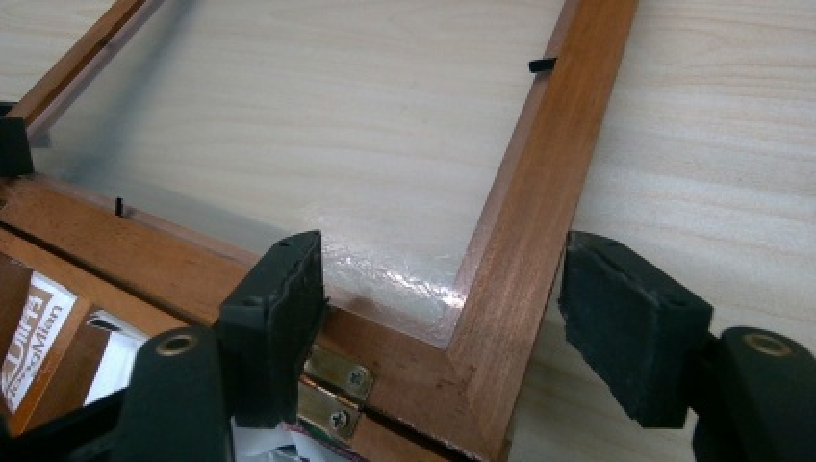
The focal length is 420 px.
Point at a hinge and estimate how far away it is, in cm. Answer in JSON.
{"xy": [335, 384], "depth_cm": 9.7}
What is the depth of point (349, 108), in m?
0.19
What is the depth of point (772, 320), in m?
0.12
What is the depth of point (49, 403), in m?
0.12
